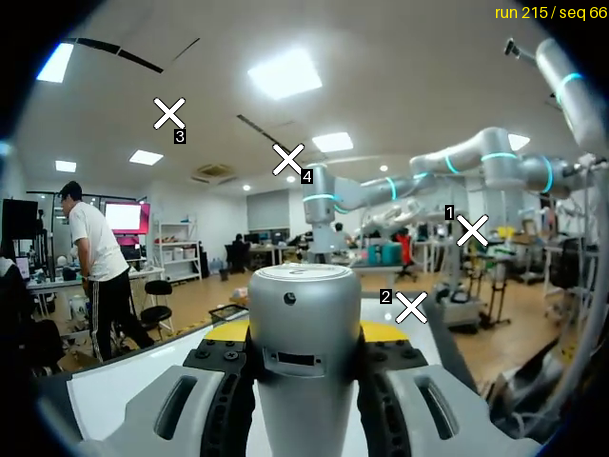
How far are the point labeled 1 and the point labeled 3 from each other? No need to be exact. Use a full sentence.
The 3D distance between the point labeled 1 and the point labeled 3 comes to 19 ft.
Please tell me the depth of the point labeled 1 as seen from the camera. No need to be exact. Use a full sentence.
The image puts the point labeled 1 at a depth of 11 ft.
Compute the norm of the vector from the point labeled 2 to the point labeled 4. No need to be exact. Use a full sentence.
The point labeled 4 lies at a distance from the point labeled 2 of about 13 ft.
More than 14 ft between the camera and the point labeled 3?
No
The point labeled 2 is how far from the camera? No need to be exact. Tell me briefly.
The point labeled 2 is at a depth of 2 ft.
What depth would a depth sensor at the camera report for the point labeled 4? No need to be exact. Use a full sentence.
Along the camera's viewing axis, the point labeled 4 is 13 ft out.
